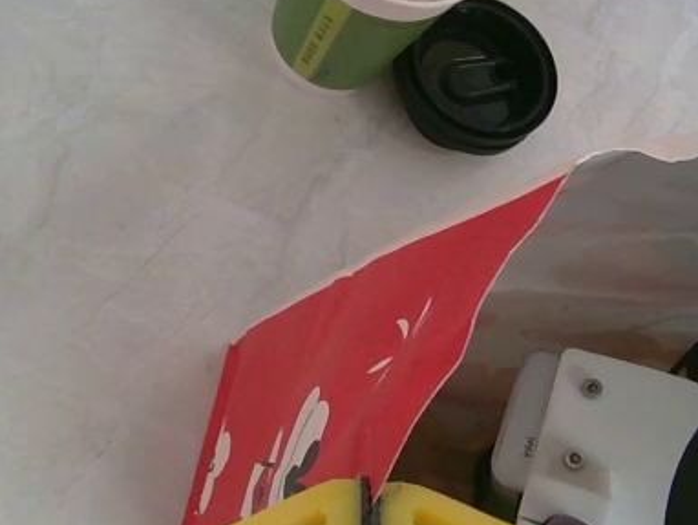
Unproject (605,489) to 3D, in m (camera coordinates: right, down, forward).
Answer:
(0.063, 0.055, 0.173)

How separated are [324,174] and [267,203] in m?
0.036

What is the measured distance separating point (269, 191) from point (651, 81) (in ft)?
0.922

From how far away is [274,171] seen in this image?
370 millimetres

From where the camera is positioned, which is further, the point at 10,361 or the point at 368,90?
the point at 368,90

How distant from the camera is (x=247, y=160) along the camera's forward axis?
36.7cm

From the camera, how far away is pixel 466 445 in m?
0.338

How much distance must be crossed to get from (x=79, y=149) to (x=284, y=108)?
105 millimetres

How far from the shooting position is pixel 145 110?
0.355 meters

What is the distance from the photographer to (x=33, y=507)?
0.979ft

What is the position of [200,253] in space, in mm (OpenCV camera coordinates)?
(-71, -5, 346)

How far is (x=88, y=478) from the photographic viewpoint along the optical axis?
1.010 ft

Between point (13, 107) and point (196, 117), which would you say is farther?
point (196, 117)

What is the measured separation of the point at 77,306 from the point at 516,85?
0.260 meters

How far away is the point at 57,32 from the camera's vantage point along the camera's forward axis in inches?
13.77

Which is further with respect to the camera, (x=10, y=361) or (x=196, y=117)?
(x=196, y=117)

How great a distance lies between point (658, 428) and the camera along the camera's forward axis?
173 mm

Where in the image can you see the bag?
(379,342)
